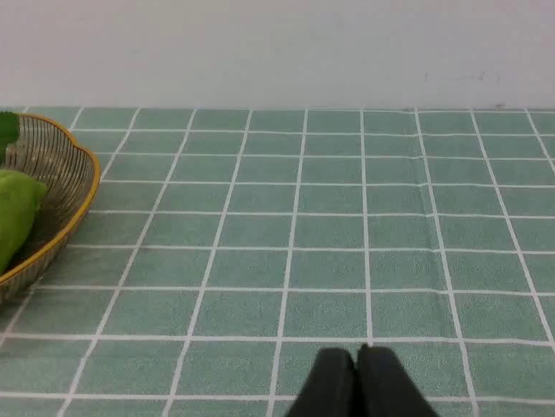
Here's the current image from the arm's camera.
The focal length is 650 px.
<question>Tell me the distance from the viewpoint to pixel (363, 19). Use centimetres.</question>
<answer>About 57.5 centimetres</answer>
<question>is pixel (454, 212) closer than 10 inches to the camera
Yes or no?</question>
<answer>No</answer>
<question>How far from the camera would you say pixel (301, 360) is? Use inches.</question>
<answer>About 14.4 inches</answer>
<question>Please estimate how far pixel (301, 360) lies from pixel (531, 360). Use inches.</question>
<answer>About 5.1 inches</answer>
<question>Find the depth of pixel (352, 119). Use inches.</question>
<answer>About 24.0 inches</answer>
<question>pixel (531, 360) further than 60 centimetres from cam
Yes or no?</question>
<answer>No</answer>
